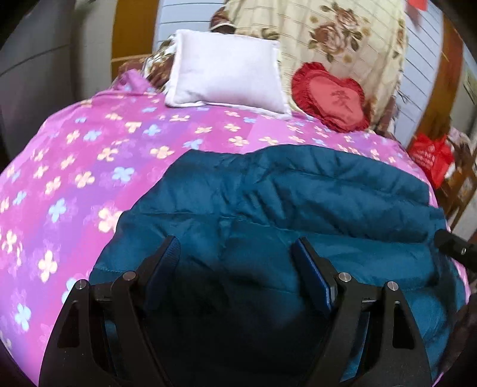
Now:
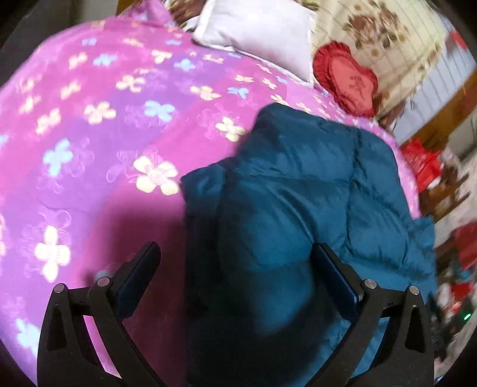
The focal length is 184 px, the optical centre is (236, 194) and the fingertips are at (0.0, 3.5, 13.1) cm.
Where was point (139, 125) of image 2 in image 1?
[108, 186]
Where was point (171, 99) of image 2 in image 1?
[133, 163]
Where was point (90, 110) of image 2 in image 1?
[78, 178]
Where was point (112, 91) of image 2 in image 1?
[94, 162]
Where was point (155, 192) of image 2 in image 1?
[110, 231]
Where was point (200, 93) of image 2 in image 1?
[157, 153]
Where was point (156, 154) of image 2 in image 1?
[113, 206]
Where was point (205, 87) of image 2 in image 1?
[162, 147]
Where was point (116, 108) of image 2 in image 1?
[95, 175]
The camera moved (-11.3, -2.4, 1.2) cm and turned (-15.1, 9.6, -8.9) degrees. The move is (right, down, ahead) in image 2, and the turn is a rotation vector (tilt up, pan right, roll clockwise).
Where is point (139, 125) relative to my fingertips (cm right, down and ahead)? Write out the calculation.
Same point in image 1: (108, 186)
Lens distortion: too large to triangulate
Depth by eye ≈ 16.2 cm
Right of the camera ≈ -10.0 cm
Down from the camera ≈ -7.2 cm
Offset = (right, down, depth) − fingertips = (-10.0, -7.2, 16.2) − (0.0, 3.5, 13.1) = (-10.0, -10.7, 3.1) cm
Would the fingertips close on that exact spot? no
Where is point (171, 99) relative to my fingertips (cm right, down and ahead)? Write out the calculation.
Same point in image 1: (133, 163)
Lens distortion: too large to triangulate
Depth by eye ≈ 19.7 cm
Right of the camera ≈ -8.1 cm
Down from the camera ≈ -11.9 cm
Offset = (right, down, depth) − fingertips = (-8.1, -11.9, 19.7) − (0.0, 3.5, 13.1) = (-8.1, -15.4, 6.6) cm
Would the fingertips close on that exact spot? no
